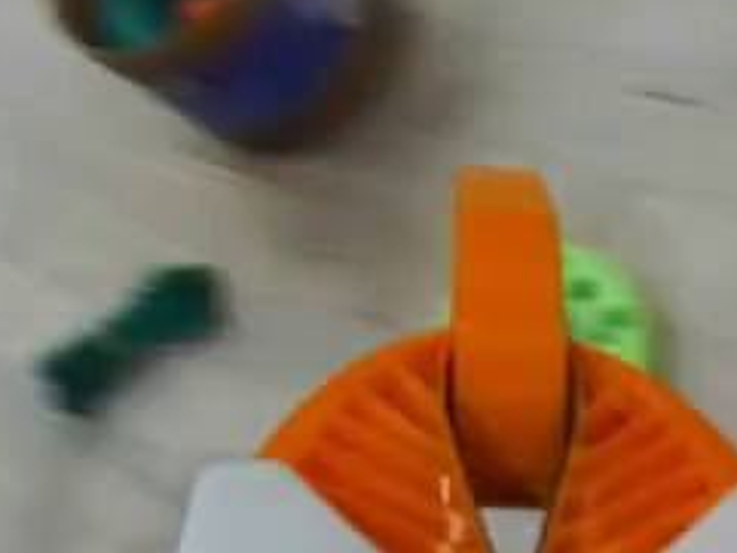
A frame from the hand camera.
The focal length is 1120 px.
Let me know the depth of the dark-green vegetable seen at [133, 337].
0.541 m

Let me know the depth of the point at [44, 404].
0.579 m

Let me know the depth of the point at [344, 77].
0.539 m

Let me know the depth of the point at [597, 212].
0.453 m

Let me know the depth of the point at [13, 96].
0.703 m

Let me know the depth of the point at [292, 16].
0.499 m

